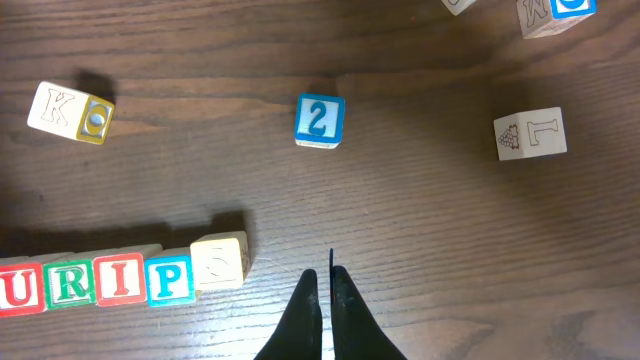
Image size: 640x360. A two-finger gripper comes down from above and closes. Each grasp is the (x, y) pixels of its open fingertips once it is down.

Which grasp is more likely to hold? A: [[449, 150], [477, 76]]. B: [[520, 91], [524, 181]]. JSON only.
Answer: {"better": "B", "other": "misses"}

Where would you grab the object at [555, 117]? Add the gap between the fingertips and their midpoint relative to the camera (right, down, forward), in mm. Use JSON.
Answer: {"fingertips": [[503, 173], [531, 100]], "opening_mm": 58, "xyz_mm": [145, -30, 233]}

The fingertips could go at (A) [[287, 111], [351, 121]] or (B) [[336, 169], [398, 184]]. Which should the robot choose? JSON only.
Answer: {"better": "A", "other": "misses"}

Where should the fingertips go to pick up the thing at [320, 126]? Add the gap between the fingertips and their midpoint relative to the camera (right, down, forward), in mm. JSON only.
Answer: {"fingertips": [[280, 123], [355, 127]], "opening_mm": 52, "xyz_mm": [1, -37, 227]}

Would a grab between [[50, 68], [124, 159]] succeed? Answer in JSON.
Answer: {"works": true}

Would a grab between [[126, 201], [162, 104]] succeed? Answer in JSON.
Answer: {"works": false, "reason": "misses"}

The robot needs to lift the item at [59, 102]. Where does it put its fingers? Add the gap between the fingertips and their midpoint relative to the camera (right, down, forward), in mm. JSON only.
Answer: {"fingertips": [[70, 161], [100, 74]], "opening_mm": 63, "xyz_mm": [-158, -41, 220]}

